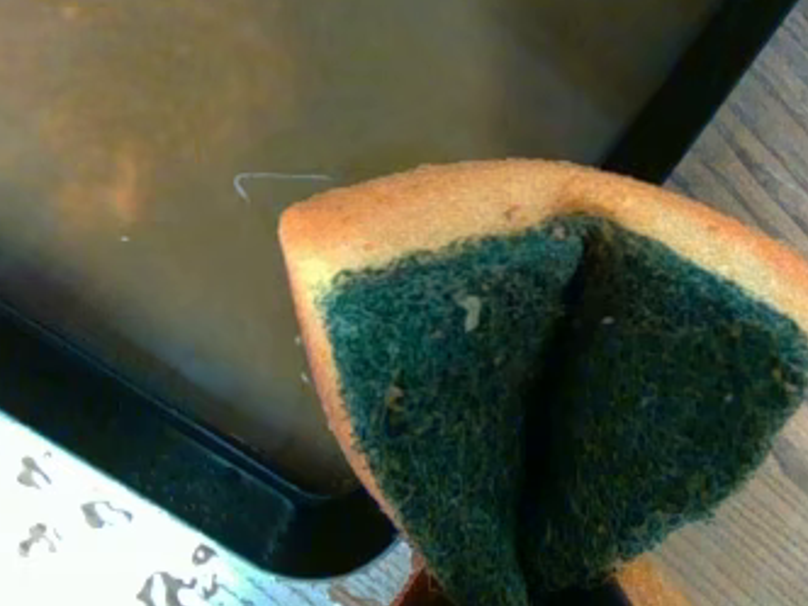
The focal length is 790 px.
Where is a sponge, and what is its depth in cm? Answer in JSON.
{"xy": [563, 329], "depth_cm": 7.5}
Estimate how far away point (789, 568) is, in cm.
25.9
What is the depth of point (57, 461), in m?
0.22
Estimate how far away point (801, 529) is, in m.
0.26
